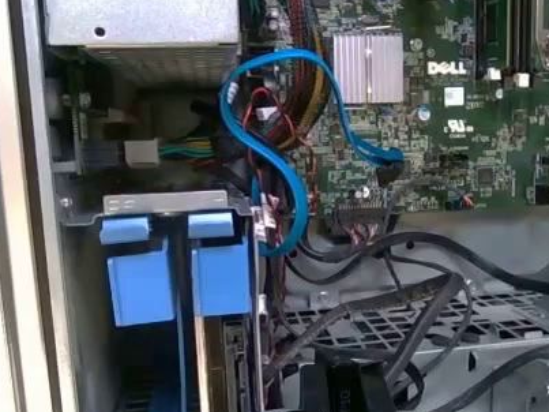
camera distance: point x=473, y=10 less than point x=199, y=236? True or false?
False.
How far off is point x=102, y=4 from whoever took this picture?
17.8 centimetres.
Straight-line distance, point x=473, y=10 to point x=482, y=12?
0.7 centimetres.
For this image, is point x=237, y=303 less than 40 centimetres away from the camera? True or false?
True.
